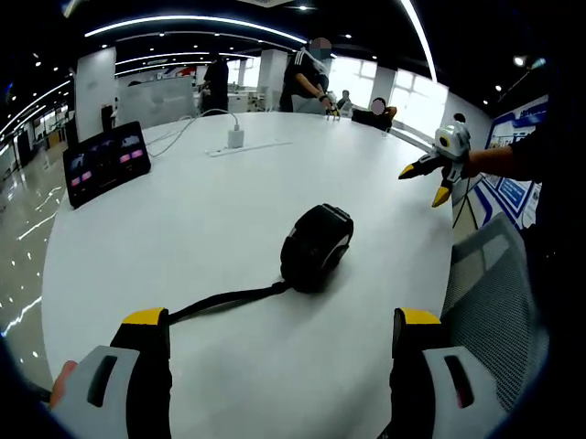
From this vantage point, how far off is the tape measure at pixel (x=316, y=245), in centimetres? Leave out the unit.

17.4

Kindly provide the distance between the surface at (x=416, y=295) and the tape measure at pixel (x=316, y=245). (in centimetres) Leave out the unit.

19.0

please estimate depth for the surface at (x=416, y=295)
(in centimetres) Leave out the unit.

22.4

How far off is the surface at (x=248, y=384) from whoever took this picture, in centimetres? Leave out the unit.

12.3

